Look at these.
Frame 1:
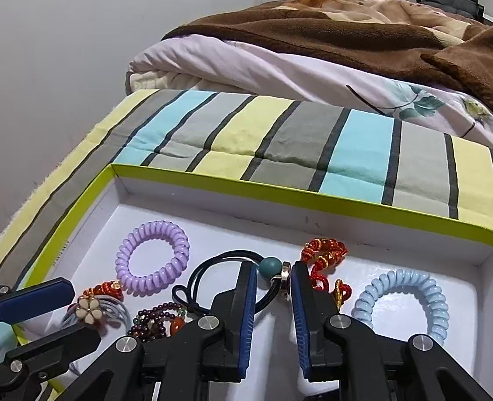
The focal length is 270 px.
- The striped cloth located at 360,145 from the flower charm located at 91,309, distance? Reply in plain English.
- distance from the striped cloth located at 360,145 to the flower charm located at 91,309 is roughly 0.218m
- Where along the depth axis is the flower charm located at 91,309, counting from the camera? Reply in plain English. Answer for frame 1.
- The flower charm located at 91,309 appears at a camera distance of 0.123m.
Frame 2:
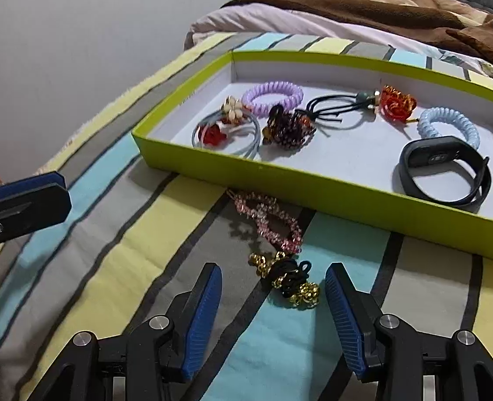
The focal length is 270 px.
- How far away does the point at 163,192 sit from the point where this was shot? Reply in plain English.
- The distance from the camera to the point at 163,192 is 0.185m.
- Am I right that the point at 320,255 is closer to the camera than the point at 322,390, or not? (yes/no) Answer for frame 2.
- No.
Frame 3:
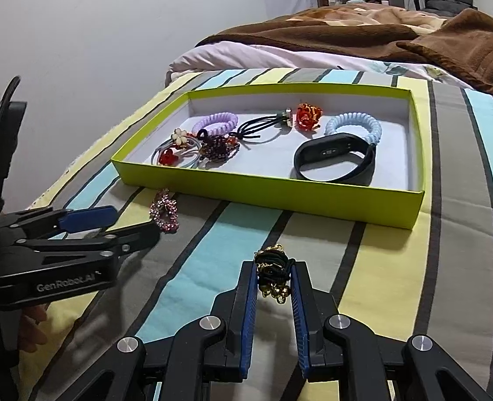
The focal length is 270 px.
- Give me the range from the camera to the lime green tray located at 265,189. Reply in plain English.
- From the lens, the lime green tray located at 265,189 is about 0.181m away.
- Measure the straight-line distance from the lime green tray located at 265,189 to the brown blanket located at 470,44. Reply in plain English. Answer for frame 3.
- Measured point to point, the lime green tray located at 265,189 and the brown blanket located at 470,44 are 0.636m apart.
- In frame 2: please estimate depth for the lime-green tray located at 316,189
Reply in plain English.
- The camera is separated from the lime-green tray located at 316,189 by 0.130m.
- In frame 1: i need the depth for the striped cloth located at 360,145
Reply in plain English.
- The depth of the striped cloth located at 360,145 is 0.197m.
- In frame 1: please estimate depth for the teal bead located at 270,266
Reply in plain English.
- The range from the camera to the teal bead located at 270,266 is 0.136m.
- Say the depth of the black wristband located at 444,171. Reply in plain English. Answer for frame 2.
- The black wristband located at 444,171 has a depth from the camera of 0.142m.
